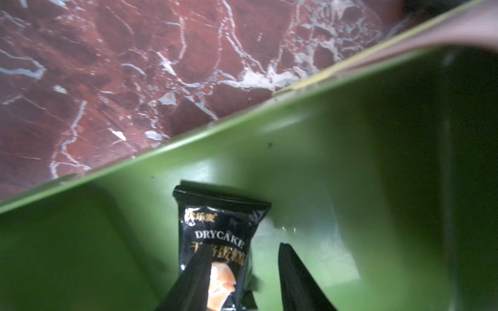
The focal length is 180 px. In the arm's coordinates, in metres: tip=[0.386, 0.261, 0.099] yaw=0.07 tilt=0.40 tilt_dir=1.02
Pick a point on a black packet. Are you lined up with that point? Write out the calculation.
Black packet: pixel (221, 215)
Where the gripper would land: (240, 238)
Gap right in the image ≈ -0.012 m
Gap up in the image ≈ 0.015 m
Image right, in the arm's axes = (cos(yaw), sin(yaw)) = (cos(0.07), sin(0.07)) = (0.998, 0.070)
Image up, in the arm's axes = (-sin(yaw), cos(yaw)) = (-0.070, 0.998)
Move = gap right × image right + gap up × image up = -0.012 × (0.998, 0.070) + 0.015 × (-0.070, 0.998) = (-0.013, 0.014) m
New position = tip + move = (0.386, 0.261) + (-0.013, 0.014) = (0.373, 0.275) m
Distance to move = √((-0.013)² + 0.014²) = 0.019 m
Lined up (within 0.02 m)? 0.019 < 0.02, so yes
